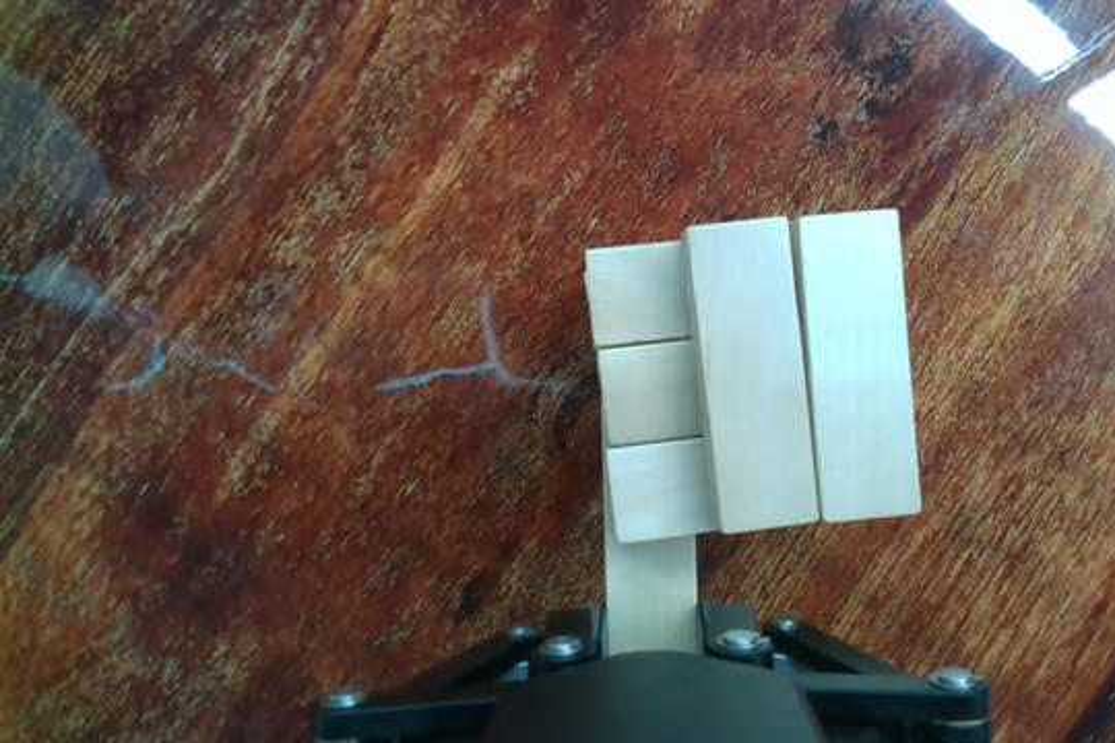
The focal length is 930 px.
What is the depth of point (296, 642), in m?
0.32
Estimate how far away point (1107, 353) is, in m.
0.34
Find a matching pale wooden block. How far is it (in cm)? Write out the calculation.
Pixel: (847, 244)
Opposite edges: (844, 213), (868, 518)
Size in pixels = √((868 - 844)² + (518 - 213)²) = 306 px
Physical size ≈ 7.5 cm
Distance = focal length · physical size / size in pixels = 930 · 7.5 / 306 = 22.8 cm
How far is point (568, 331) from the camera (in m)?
0.33
